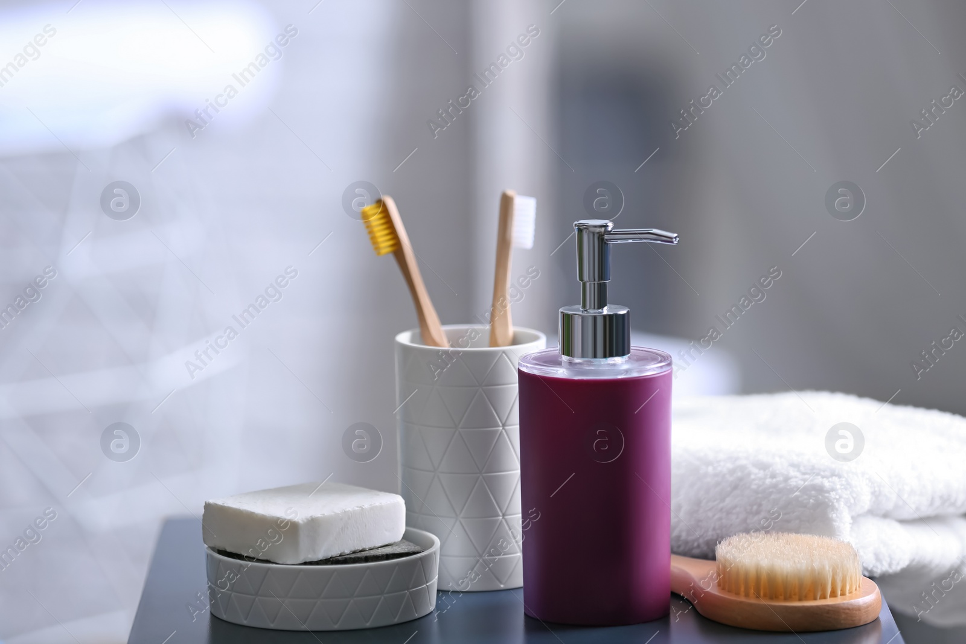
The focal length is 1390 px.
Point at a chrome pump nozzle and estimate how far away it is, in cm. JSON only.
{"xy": [594, 277], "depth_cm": 62.4}
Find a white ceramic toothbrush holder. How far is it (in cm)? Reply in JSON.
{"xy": [463, 452], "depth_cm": 66.9}
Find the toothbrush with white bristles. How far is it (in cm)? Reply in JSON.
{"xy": [505, 242], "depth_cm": 68.9}
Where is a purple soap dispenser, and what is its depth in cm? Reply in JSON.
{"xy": [597, 457], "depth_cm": 61.4}
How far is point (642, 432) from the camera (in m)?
0.618
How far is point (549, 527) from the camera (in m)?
0.623
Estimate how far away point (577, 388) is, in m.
0.612
